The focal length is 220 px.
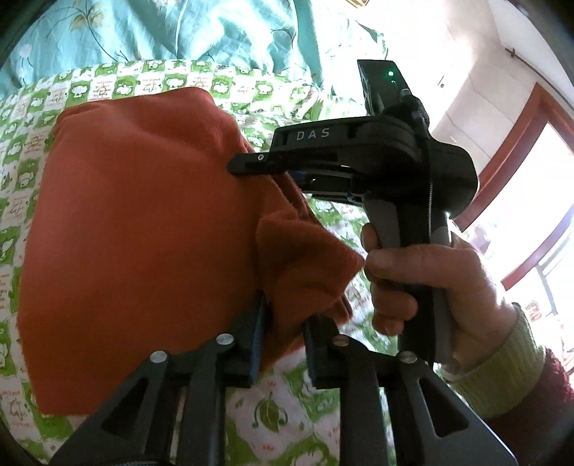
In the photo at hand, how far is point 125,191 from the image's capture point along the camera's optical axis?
0.382 feet

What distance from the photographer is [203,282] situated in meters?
0.117

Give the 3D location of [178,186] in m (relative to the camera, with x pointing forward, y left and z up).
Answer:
(0.133, 0.070, 0.036)

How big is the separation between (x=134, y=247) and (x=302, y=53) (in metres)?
0.488

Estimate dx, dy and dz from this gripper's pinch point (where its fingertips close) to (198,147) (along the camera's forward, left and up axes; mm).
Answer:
(23, 66, 108)

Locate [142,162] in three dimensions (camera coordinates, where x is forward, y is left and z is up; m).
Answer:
(0.130, 0.101, 0.057)

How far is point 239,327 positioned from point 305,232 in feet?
0.187

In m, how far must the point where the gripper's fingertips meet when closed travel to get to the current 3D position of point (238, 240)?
0.044

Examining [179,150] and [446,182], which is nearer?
[446,182]

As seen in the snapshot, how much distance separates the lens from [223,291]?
0.119 m

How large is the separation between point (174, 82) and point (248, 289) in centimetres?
34.3

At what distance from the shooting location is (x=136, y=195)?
119mm

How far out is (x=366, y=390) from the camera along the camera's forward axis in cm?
5.1

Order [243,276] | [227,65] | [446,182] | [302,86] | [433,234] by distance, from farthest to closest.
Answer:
[302,86]
[227,65]
[243,276]
[433,234]
[446,182]

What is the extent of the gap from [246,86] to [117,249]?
0.361m

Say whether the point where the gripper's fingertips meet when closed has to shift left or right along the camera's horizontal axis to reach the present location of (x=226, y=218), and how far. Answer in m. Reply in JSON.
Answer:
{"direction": "left", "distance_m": 0.035}

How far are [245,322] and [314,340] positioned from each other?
3.2 cm

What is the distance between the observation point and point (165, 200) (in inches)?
4.96

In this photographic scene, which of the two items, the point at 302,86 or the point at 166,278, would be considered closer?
the point at 166,278

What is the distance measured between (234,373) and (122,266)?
0.085 meters

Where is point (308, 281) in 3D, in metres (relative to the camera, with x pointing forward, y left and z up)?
(0.111, -0.013, -0.021)

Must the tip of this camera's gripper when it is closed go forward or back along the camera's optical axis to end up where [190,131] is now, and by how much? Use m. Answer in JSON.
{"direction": "forward", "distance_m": 0.025}

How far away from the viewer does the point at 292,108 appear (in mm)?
389

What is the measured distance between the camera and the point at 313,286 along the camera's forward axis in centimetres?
11.0

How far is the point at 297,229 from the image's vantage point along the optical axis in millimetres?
115

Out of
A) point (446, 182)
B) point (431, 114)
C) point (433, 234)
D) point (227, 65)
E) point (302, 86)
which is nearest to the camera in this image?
point (446, 182)
